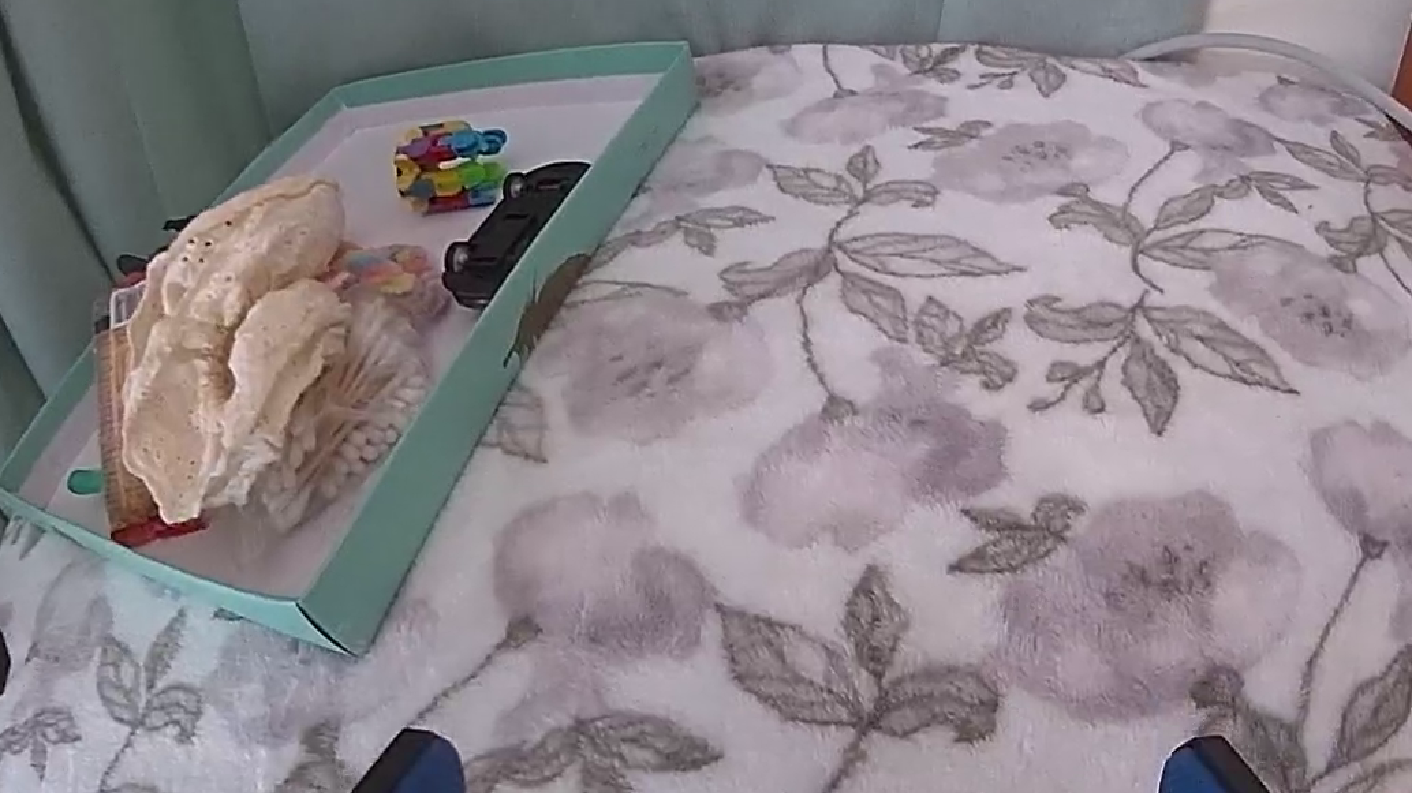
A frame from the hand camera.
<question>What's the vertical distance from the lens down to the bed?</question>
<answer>17.2 cm</answer>
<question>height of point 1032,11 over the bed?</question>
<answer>2.5 cm</answer>
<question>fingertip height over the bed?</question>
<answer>4.8 cm</answer>
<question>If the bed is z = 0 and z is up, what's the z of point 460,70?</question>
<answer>2.9 cm</answer>
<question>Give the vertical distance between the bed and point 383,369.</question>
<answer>1.9 cm</answer>
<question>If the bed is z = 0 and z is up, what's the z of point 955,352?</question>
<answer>0.0 cm</answer>
